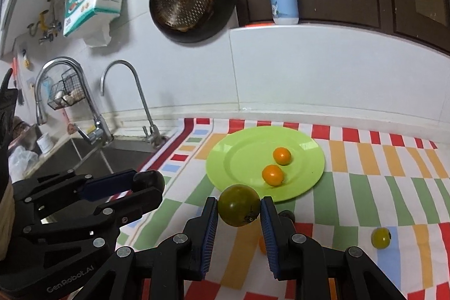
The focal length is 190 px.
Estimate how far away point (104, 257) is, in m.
0.065
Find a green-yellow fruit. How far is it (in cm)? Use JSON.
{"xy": [238, 204], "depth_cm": 11.0}
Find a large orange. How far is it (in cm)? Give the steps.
Pixel: (273, 175)
Edge pixels: (265, 167), (281, 183)
Apparent size = √((281 − 265)² + (183 − 167)²) = 23 px
True size ≈ 3.6 cm
Depth = focal length × true size / apparent size = 190 × 3.6 / 23 = 29.7 cm
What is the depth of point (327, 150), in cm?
36.6
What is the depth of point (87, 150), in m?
0.567
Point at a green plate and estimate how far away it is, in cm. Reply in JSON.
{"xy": [238, 159], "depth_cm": 37.1}
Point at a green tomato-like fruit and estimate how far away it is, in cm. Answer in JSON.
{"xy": [380, 236], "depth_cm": 17.7}
